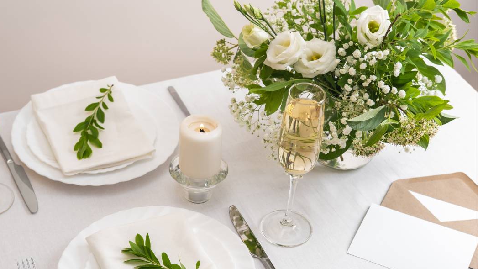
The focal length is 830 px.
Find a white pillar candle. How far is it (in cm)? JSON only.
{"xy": [199, 147], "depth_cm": 114.9}
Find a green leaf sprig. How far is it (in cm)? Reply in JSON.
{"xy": [155, 264], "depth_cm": 105.6}
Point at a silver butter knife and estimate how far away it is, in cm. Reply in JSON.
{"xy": [266, 262], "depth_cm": 111.3}
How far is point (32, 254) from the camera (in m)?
1.120
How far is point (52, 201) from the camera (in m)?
1.203
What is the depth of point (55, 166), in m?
1.232
